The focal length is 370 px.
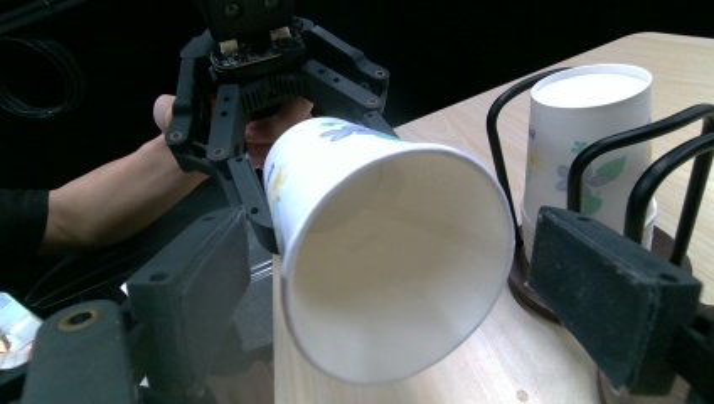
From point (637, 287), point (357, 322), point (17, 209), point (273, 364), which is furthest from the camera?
point (17, 209)

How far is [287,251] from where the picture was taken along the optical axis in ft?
0.258

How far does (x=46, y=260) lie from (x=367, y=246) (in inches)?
16.87

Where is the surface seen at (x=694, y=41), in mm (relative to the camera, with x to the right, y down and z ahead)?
(435, -206, 469)

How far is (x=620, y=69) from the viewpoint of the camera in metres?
0.191

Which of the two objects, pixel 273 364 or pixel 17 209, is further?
pixel 17 209

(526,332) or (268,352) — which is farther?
(268,352)

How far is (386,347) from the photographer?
11.6 cm

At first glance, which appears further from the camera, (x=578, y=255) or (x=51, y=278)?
(x=51, y=278)

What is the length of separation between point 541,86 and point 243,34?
164mm

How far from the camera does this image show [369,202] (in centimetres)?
15.8

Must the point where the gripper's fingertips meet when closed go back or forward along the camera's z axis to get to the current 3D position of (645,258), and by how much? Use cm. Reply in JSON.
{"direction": "back", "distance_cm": 4.4}

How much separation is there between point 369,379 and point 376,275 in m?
0.043

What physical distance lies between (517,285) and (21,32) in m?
1.133

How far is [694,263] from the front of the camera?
0.768 feet

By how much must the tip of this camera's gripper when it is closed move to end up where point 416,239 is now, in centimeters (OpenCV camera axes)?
(1.4, 0.8, 2.6)

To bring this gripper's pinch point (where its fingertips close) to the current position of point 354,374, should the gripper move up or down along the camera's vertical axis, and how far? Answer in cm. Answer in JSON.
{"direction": "down", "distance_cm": 4.2}

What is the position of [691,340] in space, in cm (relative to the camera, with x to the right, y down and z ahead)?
(5.5, 2.3, 6.0)

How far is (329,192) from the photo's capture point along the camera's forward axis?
7.6 centimetres

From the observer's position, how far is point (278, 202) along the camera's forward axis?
0.345 ft

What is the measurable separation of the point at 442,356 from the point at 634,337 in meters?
0.059

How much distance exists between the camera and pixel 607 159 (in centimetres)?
18.1

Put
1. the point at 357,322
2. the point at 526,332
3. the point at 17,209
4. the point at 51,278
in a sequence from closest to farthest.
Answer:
the point at 357,322, the point at 526,332, the point at 17,209, the point at 51,278

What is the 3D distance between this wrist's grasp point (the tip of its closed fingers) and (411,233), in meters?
0.032

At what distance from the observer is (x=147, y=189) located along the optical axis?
1.191ft

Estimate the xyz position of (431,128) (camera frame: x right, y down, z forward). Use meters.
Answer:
(0.104, -0.100, 0.505)
